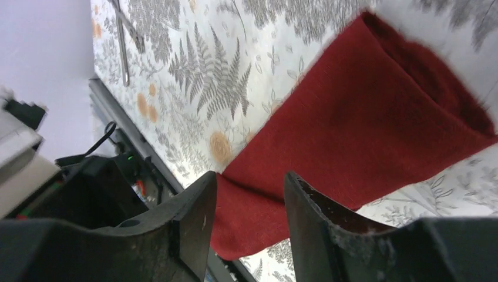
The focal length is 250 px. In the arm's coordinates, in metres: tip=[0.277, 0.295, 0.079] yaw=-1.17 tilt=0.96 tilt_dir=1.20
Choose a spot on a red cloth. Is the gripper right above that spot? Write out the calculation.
Red cloth: at (379, 120)
Going straight down, the gripper lands at: (310, 152)
Error right in the picture: about 0.046 m
Error up in the picture: about 0.029 m
Picture right, in the arm's axes = (cos(yaw), sin(yaw)) = (cos(-1.17), sin(-1.17)) = (0.390, -0.921)
Picture up, in the arm's axes = (-sin(yaw), cos(yaw)) = (0.921, 0.390)
Move = error right * picture right + error up * picture up = 0.046 * (0.390, -0.921) + 0.029 * (0.921, 0.390) = (0.045, -0.031) m
Goal = tip + move = (0.277, 0.295) + (0.045, -0.031) = (0.322, 0.264) m
Distance to move = sqrt(0.045^2 + (-0.031)^2) = 0.055 m
Lined up (within 0.02 m)? 0.055 >= 0.02, so no
